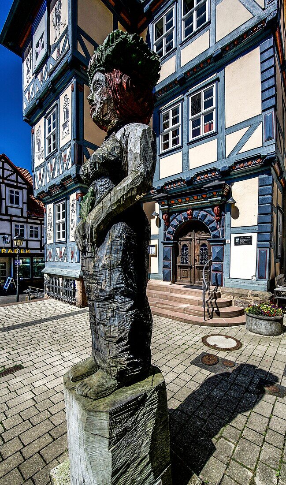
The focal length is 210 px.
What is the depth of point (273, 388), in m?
2.971
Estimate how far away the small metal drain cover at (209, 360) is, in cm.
377.5
